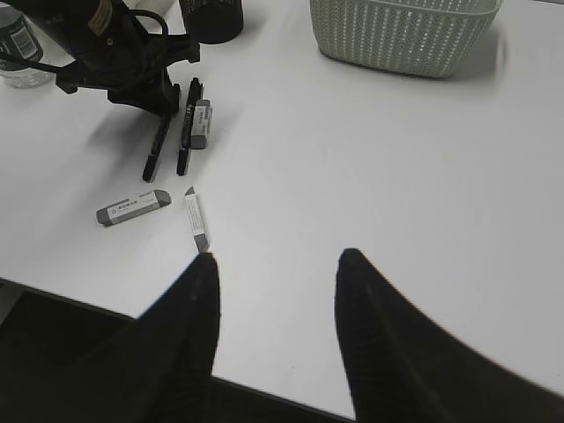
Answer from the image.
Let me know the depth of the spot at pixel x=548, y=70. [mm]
490 mm
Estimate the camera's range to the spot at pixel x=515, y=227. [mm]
371 mm
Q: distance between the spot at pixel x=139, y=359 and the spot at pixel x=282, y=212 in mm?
315 mm
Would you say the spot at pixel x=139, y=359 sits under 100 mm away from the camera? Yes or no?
yes
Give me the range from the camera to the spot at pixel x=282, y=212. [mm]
384 mm
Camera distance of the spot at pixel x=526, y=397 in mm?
59 mm
